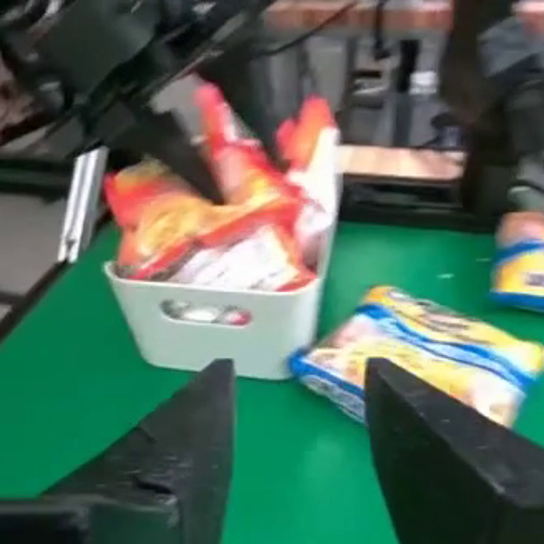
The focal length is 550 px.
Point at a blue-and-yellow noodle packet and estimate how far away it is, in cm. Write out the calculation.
Position in the image: (483, 365)
Edge pixels: (329, 336), (518, 408)
Size in pixels = sqrt((518 - 329)^2 + (408 - 336)^2) = 202 px
True size: about 11.6 cm
Distance = focal length * true size / size in pixels = 550 * 11.6 / 202 = 31.6 cm
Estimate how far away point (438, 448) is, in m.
0.072
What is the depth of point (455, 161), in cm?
58.3
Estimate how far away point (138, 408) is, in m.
0.350
